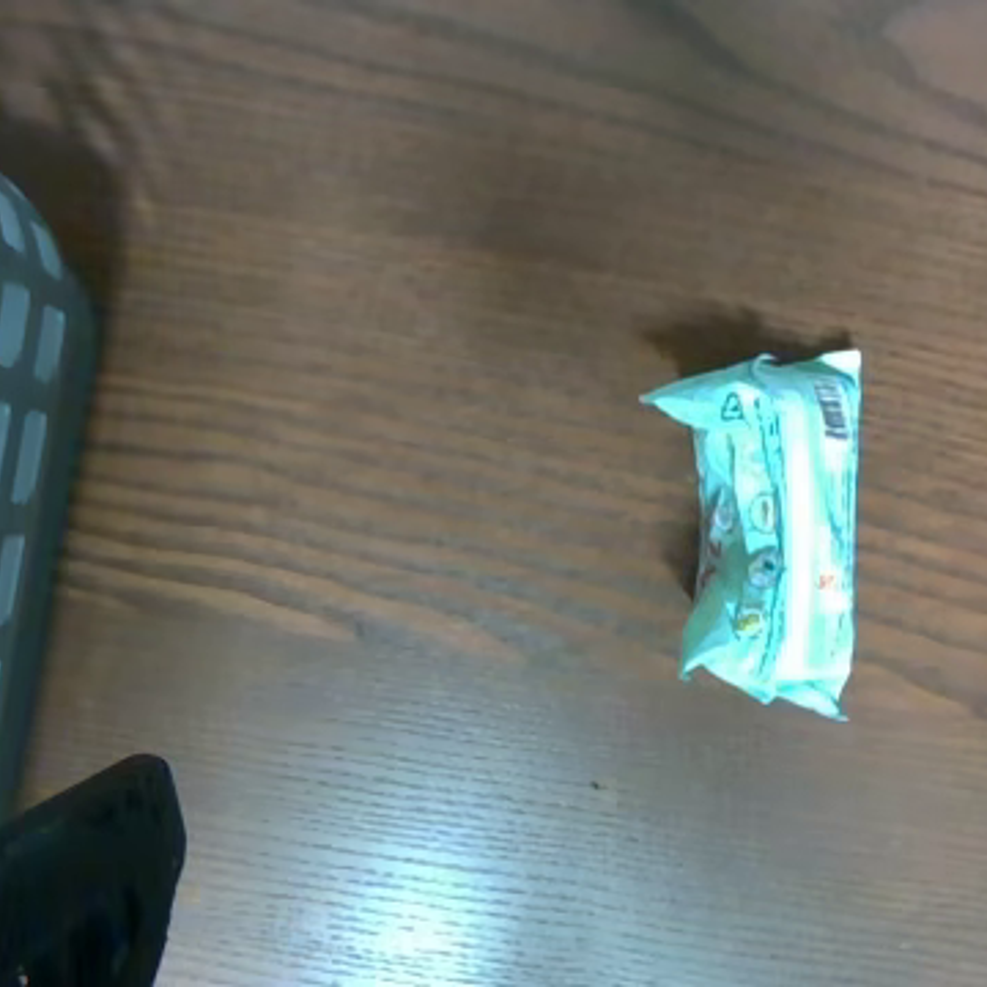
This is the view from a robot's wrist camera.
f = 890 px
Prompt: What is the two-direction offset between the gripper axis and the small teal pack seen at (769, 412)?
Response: right by 5 centimetres; down by 3 centimetres

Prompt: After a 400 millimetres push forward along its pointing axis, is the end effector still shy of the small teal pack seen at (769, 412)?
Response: no

